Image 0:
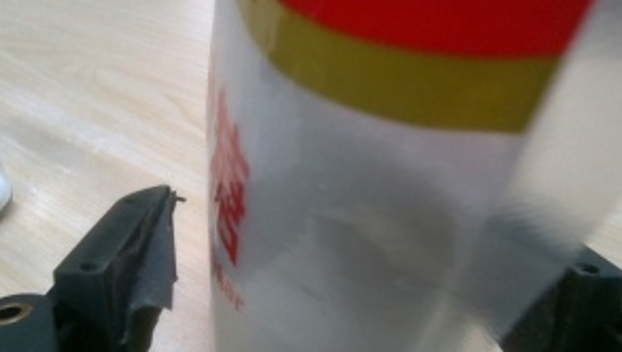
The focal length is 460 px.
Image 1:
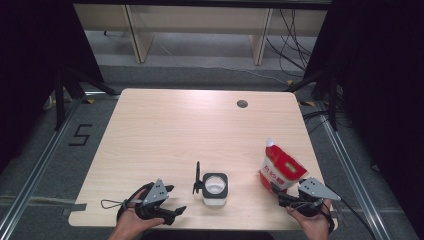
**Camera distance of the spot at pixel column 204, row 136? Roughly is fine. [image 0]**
Roughly 27 cm.

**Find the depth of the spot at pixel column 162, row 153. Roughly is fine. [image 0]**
Roughly 25 cm.

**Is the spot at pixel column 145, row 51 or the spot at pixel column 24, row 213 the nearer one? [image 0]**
The spot at pixel column 24, row 213.

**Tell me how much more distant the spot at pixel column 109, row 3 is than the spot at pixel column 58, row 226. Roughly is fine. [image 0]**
Roughly 23 cm.

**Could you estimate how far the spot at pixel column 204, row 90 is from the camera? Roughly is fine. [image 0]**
Roughly 31 cm.

